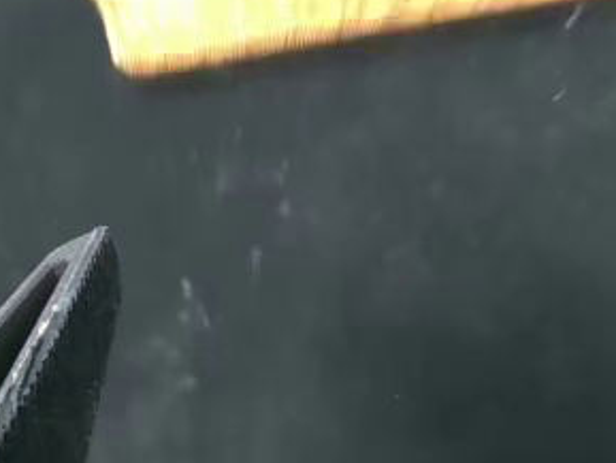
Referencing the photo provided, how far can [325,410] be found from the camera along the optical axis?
0.33m

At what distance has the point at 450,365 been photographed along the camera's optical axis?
340 mm

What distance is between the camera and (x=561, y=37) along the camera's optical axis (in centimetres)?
46.0

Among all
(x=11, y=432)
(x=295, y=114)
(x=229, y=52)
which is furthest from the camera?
(x=229, y=52)

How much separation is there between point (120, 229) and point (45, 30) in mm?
203

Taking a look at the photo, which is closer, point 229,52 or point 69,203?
point 69,203

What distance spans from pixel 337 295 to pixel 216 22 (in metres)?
0.21

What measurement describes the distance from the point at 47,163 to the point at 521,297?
0.30 m

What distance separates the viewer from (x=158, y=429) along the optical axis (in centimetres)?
33.6

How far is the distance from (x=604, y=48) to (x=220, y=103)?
9.97 inches

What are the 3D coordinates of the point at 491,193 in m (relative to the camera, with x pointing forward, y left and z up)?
(0.396, -0.105, 0.022)

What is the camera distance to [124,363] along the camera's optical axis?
35.8 centimetres

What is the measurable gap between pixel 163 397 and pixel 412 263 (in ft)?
0.49

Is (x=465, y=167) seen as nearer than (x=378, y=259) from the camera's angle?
No

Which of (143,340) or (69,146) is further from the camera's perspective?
(69,146)

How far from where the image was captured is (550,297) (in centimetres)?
35.5

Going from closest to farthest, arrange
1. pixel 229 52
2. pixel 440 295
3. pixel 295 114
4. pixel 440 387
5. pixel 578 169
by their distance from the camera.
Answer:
pixel 440 387 → pixel 440 295 → pixel 578 169 → pixel 295 114 → pixel 229 52

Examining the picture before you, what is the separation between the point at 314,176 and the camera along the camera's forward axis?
41.6 cm

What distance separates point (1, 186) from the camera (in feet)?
1.43

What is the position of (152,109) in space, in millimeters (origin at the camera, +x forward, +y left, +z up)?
(461, 103, 80)

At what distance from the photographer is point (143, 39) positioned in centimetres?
46.4

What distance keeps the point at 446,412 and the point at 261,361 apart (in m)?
0.10

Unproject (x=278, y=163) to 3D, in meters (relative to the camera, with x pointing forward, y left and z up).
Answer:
(0.425, 0.018, 0.041)
